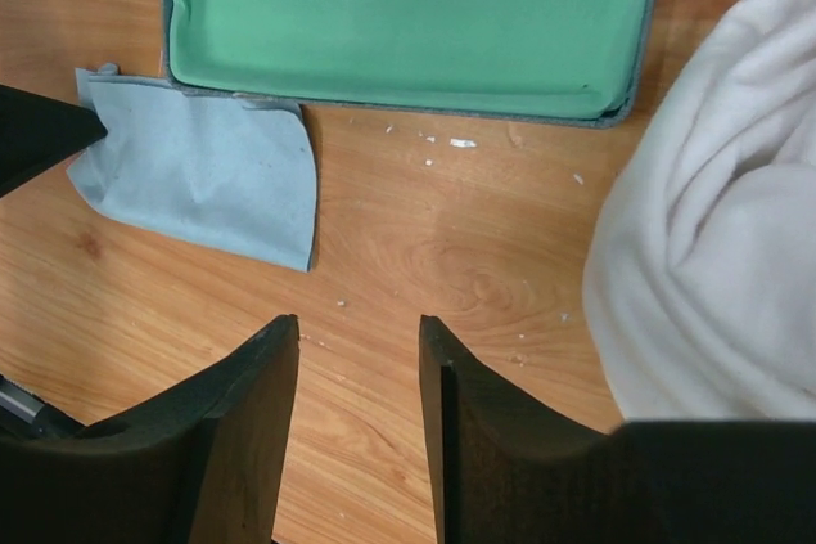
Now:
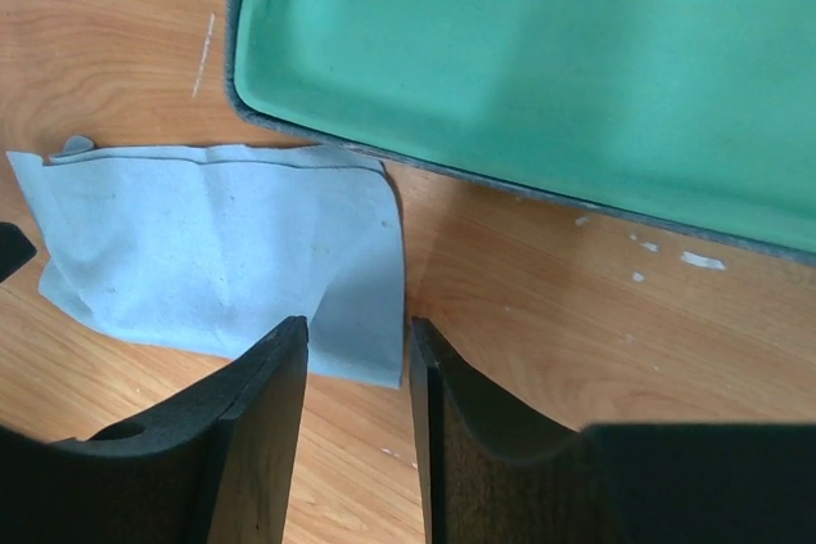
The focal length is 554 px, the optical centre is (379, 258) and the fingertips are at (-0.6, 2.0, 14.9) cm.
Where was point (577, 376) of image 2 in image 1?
[408, 244]
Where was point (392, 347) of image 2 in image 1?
[305, 241]
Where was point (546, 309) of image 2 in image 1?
[381, 197]
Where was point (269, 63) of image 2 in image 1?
[192, 54]
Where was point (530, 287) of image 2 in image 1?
[369, 183]
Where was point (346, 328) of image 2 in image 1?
[277, 226]
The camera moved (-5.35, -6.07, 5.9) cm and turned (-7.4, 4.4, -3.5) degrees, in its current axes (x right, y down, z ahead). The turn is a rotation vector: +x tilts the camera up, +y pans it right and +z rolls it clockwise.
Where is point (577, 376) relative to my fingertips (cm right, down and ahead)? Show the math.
In image 1: (408, 244)
Lens distortion: small
Without the rotation = (408, 244) rotated by (7.4, -4.4, 3.5) degrees = (368, 172)
Shift in x = 368 - 577 = -209 px
Pixels from centre = 368 - 379 = -11 px
Depth = (focal length · move right - pixels from centre · move ahead) / shift = (554 · (-5.35) - (-11) · 5.9) / (-209) = (-2963.9 - (-64.9)) / (-209) = -2899 / (-209) = 13.9 cm
Right of the camera = (x - centre x) · depth / focal length = (577 - 379) · 13.9 / 554 = 5.0 cm
Down from the camera = (y - centre y) · depth / focal length = (376 - 258) · 13.9 / 554 = 3.0 cm
Offset = (right, down, depth) - fingertips = (5.0, 3.0, 13.9) - (-0.6, 2.0, 14.9) = (5.6, 1.0, -1.0) cm
Between the fingers? no
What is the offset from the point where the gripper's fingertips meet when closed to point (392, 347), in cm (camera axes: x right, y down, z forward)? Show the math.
In image 1: (305, 241)
Lens distortion: small
Without the rotation = (305, 241) rotated by (7.4, -4.4, 3.5) degrees = (263, 162)
Shift in y = 162 - 347 = -185 px
Pixels from centre = 162 - 258 = -96 px
Depth = (focal length · move down - pixels from centre · move ahead) / shift = (554 · (-6.07) - (-96) · 5.9) / (-185) = (-3362.78 - (-566.4)) / (-185) = -2796.38 / (-185) = 15.1 cm
Right of the camera = (x - centre x) · depth / focal length = (392 - 379) · 15.1 / 554 = 0.4 cm
Down from the camera = (y - centre y) · depth / focal length = (347 - 258) · 15.1 / 554 = 2.4 cm
Offset = (right, down, depth) - fingertips = (0.4, 2.4, 15.1) - (-0.6, 2.0, 14.9) = (1.0, 0.4, 0.2) cm
Between the fingers? yes
